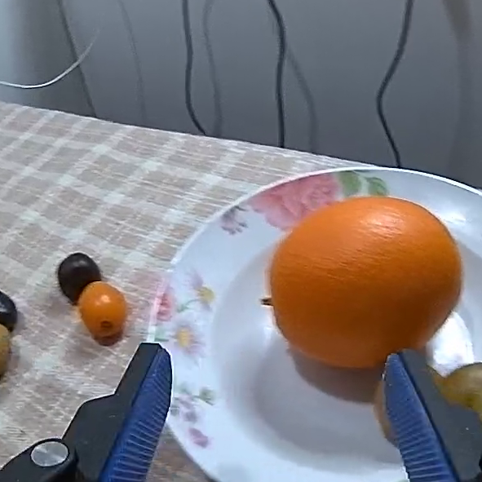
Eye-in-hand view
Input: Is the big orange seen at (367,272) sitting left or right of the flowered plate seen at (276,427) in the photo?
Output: right
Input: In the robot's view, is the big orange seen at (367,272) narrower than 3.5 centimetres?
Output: no
